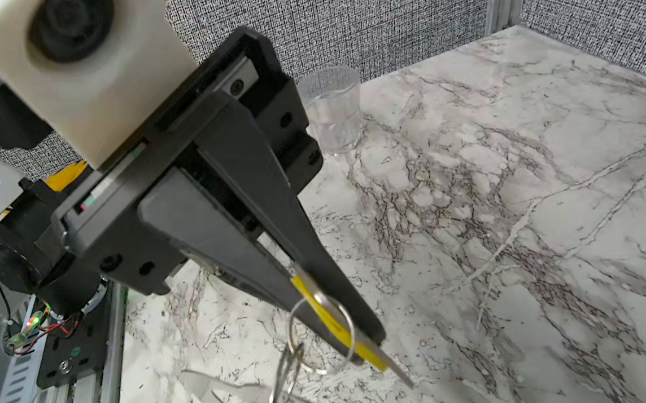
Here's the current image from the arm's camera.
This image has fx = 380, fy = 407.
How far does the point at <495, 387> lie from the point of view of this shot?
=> 0.307 metres.
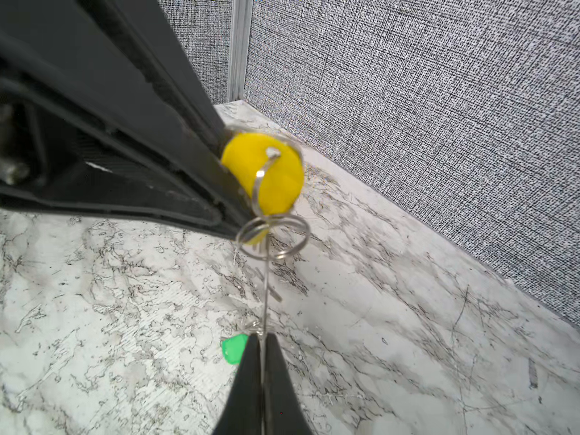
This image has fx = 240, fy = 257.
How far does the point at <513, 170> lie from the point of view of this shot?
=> 0.458 metres.
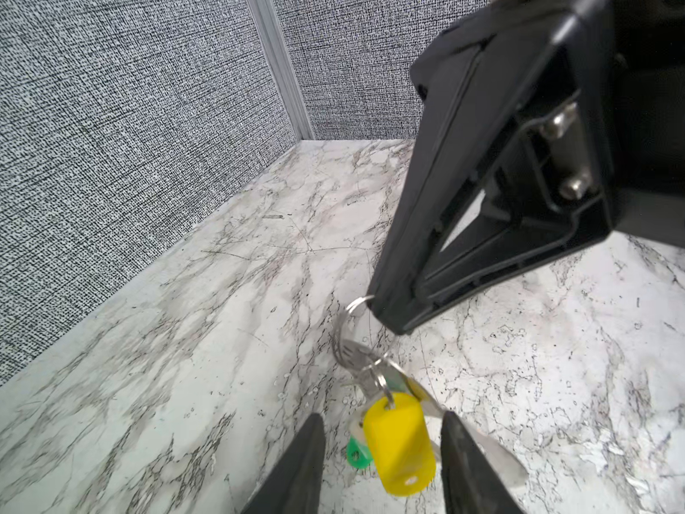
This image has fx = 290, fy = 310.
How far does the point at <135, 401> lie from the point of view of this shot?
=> 0.325 metres.
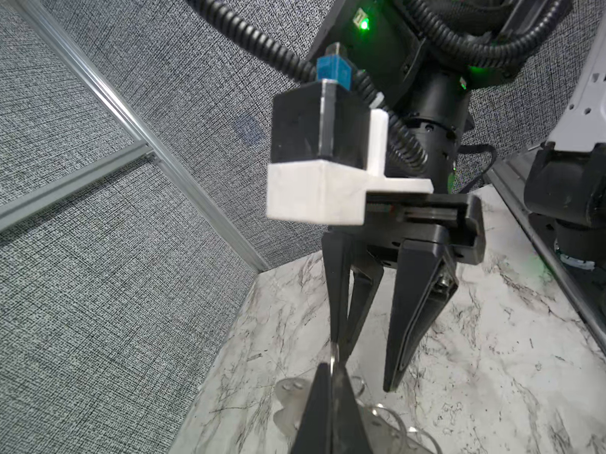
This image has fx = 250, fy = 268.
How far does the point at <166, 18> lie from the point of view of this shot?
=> 0.578 metres.
